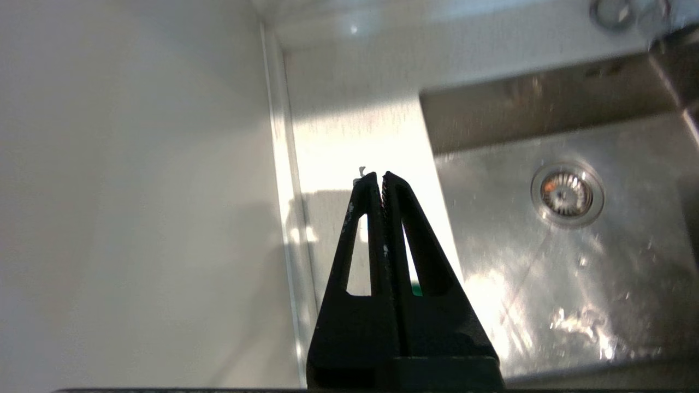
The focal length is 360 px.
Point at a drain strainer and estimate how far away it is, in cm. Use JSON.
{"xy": [566, 189], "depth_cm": 59.3}
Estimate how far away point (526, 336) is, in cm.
54.0
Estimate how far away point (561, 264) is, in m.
0.565
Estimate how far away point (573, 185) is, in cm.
59.3
